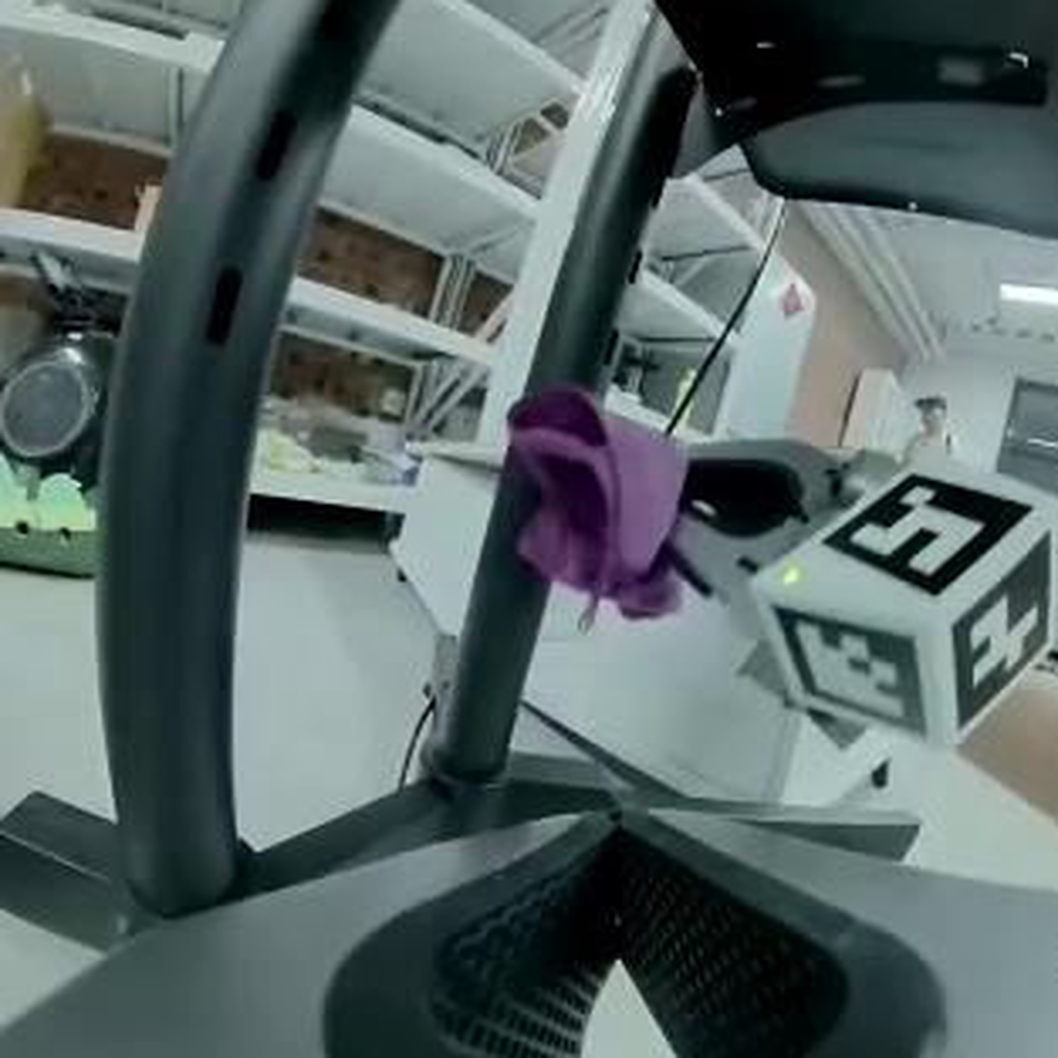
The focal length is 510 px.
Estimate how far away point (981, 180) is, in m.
0.24
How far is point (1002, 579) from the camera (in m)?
0.12
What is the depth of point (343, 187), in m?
1.19
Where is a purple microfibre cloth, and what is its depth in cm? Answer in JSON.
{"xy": [606, 474], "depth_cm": 22.9}
